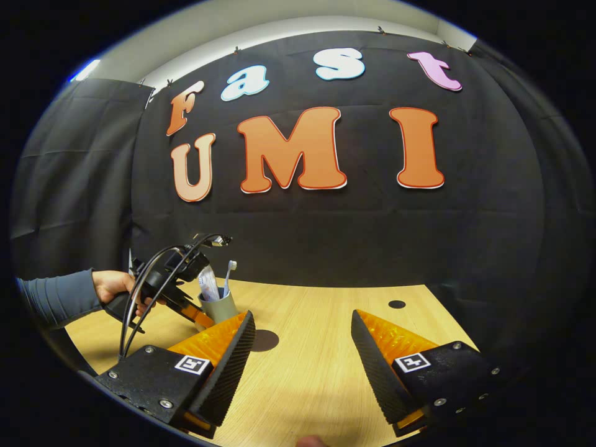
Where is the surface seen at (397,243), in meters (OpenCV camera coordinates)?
(0.300, 0.067, 0.543)

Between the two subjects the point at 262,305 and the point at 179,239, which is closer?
the point at 262,305

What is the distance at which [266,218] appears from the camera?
0.658 metres

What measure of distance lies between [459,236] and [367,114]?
50.7 cm

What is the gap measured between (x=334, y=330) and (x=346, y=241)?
0.301 metres

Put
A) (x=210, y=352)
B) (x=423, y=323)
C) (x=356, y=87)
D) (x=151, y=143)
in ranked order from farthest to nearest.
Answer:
(x=151, y=143)
(x=356, y=87)
(x=423, y=323)
(x=210, y=352)

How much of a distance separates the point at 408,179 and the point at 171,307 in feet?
2.190

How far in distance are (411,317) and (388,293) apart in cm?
15.9

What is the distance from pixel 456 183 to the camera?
0.434m

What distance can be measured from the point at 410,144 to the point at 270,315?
0.673 metres

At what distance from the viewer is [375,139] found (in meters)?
0.491

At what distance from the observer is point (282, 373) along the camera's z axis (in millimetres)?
259

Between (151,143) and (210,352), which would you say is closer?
(210,352)

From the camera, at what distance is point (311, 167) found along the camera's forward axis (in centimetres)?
56.2

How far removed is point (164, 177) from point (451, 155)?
1142mm

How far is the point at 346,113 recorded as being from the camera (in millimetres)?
499

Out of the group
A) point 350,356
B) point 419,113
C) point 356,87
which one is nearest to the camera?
point 350,356

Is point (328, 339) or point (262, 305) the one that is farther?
point (262, 305)

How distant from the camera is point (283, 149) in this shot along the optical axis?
57.8 centimetres

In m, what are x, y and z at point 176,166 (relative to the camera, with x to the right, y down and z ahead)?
(-0.557, -0.299, 0.749)

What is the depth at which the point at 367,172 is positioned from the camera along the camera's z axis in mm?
520

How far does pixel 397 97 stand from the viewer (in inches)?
17.13

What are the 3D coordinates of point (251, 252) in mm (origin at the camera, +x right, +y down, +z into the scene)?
(-170, 119, 707)
